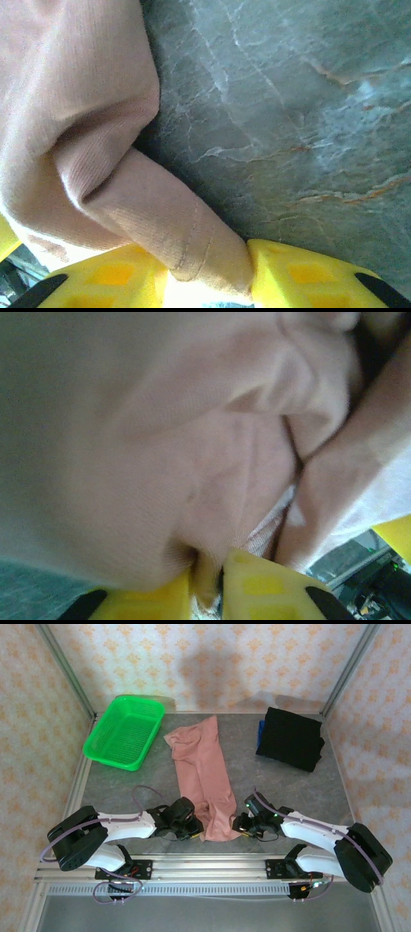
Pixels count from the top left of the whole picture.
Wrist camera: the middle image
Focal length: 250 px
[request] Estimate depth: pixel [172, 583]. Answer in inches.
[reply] around 3 inches
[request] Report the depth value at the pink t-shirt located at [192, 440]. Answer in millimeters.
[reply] around 76 millimeters
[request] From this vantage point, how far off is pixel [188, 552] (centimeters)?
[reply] around 8 centimeters
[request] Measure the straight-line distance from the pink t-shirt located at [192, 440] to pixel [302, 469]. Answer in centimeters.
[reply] around 6 centimeters
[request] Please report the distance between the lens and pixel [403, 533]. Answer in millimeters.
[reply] around 139 millimeters
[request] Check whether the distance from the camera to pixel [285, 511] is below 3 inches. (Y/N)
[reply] N
